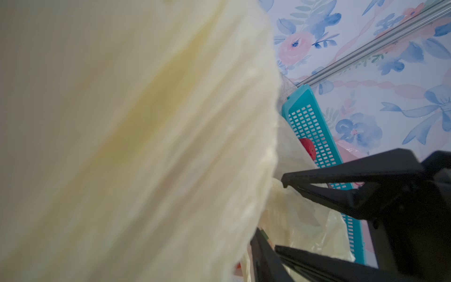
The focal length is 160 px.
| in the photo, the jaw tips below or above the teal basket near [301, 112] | below |
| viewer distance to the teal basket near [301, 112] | 436 millimeters |
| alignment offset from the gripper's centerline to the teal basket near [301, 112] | right: 220 millimeters, down: 37 millimeters |
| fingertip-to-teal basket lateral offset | right: 220 millimeters |
